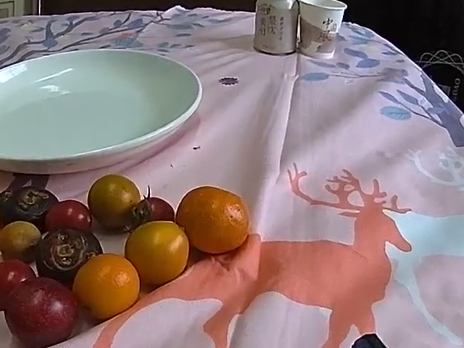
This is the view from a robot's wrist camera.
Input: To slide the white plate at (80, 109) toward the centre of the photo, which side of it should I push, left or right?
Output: left
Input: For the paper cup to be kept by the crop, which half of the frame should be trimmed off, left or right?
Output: left
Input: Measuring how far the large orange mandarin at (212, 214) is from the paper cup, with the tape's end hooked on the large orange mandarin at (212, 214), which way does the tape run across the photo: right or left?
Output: right
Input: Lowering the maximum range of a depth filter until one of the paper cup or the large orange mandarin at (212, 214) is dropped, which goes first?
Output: the paper cup
